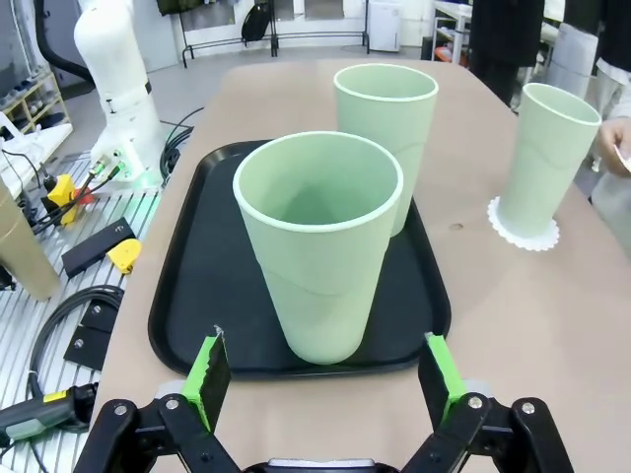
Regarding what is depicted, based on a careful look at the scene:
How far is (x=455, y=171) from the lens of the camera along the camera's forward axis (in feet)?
1.463

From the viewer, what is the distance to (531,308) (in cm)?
29.5

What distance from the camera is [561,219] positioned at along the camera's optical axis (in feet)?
1.242

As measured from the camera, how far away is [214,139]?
1.722 feet

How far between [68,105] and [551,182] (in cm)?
456.6

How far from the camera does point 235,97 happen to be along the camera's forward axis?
0.640 metres

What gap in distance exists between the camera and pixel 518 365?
0.849 ft

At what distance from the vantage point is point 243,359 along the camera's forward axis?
275 millimetres

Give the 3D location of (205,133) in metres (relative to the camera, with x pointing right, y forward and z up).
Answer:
(-0.181, 0.541, 0.182)

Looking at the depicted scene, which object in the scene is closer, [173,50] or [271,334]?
[271,334]

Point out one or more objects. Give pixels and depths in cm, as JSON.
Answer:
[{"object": "white scalloped coaster", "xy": [541, 239], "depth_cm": 35.5}]

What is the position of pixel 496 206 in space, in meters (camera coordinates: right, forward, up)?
(0.218, 0.394, 0.048)

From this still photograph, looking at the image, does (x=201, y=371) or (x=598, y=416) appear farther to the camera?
(x=598, y=416)

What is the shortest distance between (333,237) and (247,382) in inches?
6.65

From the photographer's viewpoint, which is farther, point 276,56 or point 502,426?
point 276,56

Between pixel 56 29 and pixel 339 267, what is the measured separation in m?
4.873

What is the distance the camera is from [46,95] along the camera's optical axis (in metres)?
2.374

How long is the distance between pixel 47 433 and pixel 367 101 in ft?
1.834
